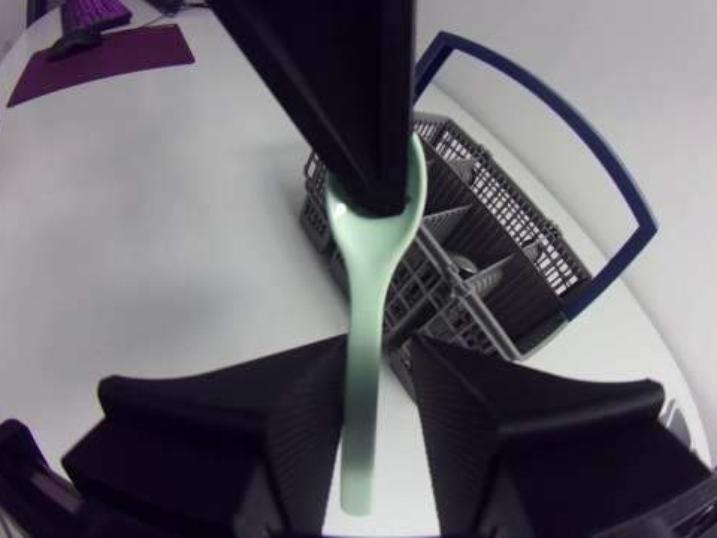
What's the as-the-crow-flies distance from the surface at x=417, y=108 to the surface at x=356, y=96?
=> 55.6 cm.
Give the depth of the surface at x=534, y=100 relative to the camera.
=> 56.5 cm.
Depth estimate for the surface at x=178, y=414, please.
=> 4.1 cm.
